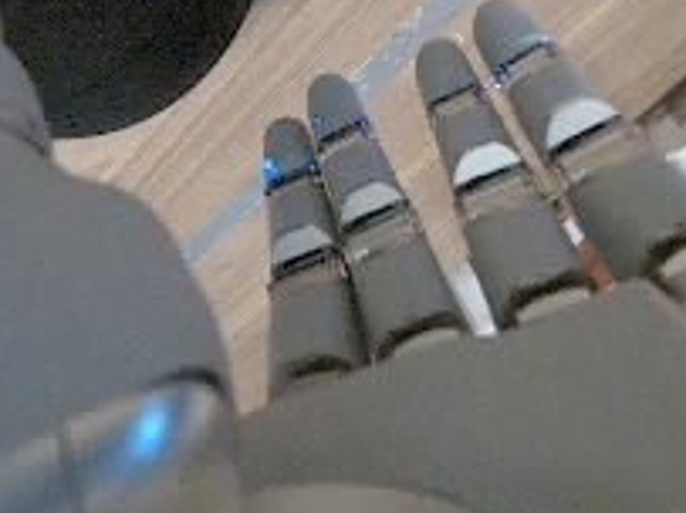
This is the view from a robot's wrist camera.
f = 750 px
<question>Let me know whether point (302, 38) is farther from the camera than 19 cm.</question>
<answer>Yes</answer>
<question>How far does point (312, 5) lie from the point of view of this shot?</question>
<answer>25.4 cm</answer>
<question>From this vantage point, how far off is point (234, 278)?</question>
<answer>40.6 cm</answer>
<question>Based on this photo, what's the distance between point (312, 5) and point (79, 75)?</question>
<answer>10.1 cm</answer>
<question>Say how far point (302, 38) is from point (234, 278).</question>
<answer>16.8 cm</answer>
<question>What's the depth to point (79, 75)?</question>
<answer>17.9 cm</answer>
